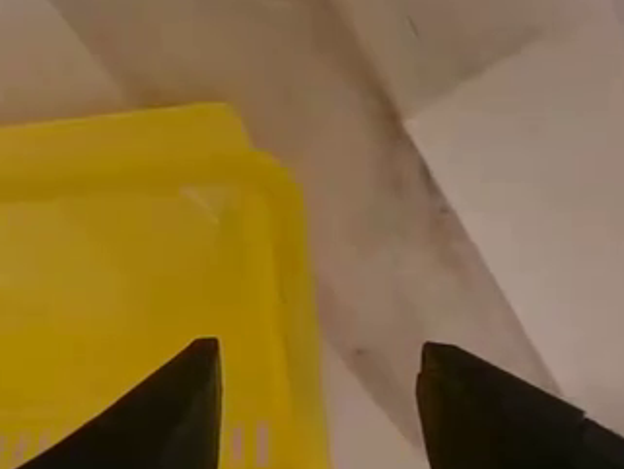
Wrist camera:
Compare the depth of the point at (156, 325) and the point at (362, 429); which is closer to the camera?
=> the point at (156, 325)
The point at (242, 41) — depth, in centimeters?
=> 12.7 centimeters
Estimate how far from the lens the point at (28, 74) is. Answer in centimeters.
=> 13.0 centimeters
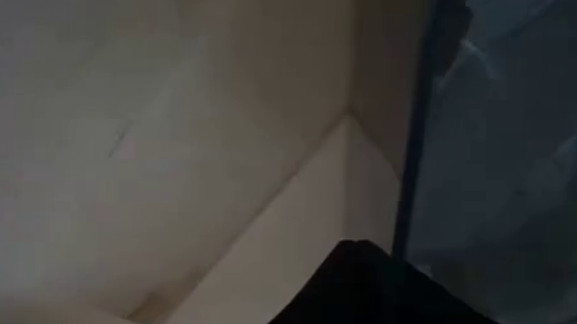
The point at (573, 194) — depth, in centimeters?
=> 16.3 centimeters
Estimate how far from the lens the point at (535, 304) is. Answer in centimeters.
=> 19.3 centimeters
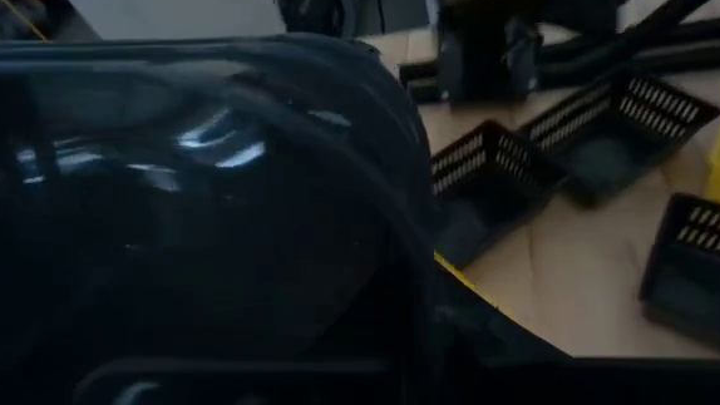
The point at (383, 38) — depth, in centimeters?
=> 70.9 centimeters
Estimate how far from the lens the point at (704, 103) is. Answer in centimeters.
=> 38.9 centimeters
